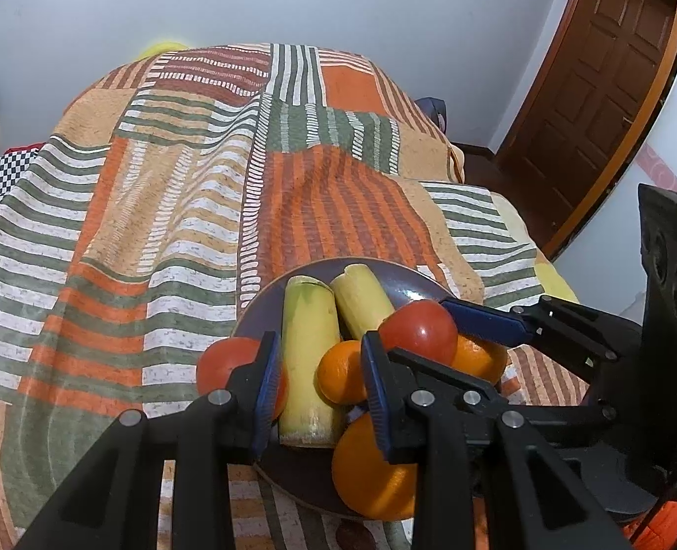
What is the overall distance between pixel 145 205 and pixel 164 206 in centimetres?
2.0

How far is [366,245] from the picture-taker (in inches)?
10.72

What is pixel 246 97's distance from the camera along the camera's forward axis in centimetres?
37.6

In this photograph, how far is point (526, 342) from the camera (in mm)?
136

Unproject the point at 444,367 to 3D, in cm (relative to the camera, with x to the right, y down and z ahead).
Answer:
(4.4, 3.8, 11.6)

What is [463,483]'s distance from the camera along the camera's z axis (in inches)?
1.92

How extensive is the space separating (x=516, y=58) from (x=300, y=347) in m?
2.154

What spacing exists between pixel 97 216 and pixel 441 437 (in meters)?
0.315

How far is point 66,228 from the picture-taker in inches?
7.76

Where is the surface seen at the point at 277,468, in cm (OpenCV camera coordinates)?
(-3.2, 10.7, 14.1)

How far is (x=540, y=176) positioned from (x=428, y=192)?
6.027 ft

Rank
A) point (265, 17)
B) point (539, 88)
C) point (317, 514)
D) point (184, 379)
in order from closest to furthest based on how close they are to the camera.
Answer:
point (317, 514)
point (184, 379)
point (265, 17)
point (539, 88)

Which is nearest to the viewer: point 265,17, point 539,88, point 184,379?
point 184,379

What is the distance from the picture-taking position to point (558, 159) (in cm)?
144.6

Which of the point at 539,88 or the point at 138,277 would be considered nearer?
the point at 138,277

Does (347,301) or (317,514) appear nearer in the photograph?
(317,514)

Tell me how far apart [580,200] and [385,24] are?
1.465 meters

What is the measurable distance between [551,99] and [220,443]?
87.17 inches

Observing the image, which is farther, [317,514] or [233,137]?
[233,137]

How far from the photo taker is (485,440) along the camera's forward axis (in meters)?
0.066

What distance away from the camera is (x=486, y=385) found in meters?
0.103

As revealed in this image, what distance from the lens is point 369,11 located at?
3.041 feet

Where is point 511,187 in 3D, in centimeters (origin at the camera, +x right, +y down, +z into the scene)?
(121.9, -59.5, 182.1)
